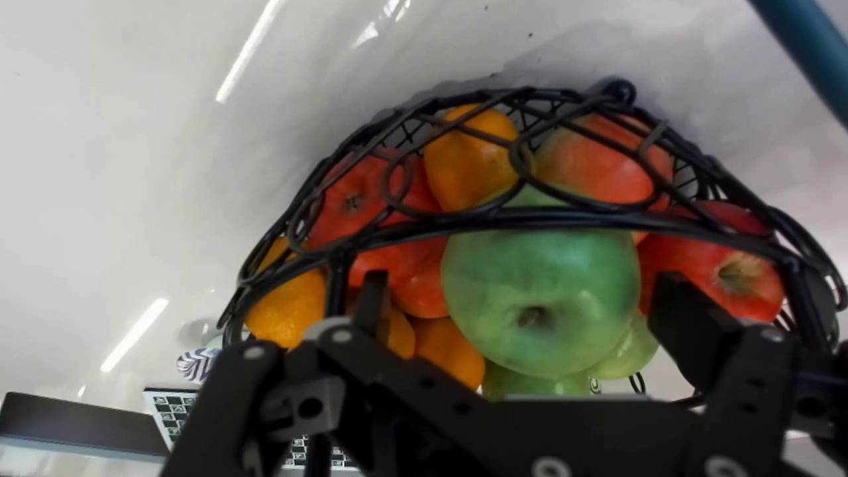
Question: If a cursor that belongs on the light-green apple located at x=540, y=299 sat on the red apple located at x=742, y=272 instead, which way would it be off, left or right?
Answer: Right.

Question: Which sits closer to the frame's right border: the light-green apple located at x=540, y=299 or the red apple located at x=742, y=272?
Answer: The red apple.

